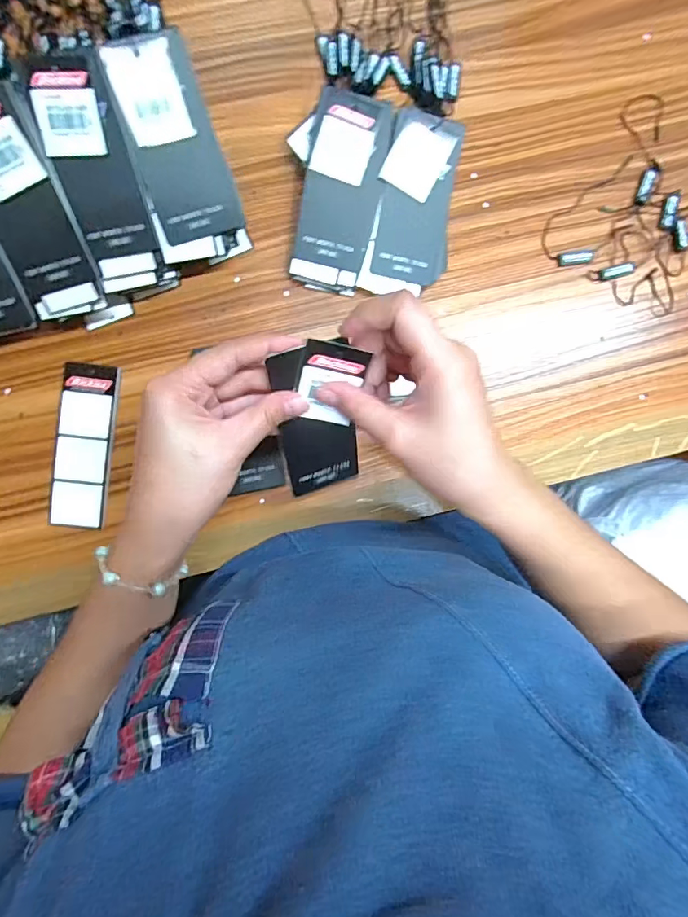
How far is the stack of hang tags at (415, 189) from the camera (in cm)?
33.9
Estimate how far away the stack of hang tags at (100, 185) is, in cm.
30.0
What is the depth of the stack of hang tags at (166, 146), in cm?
30.5
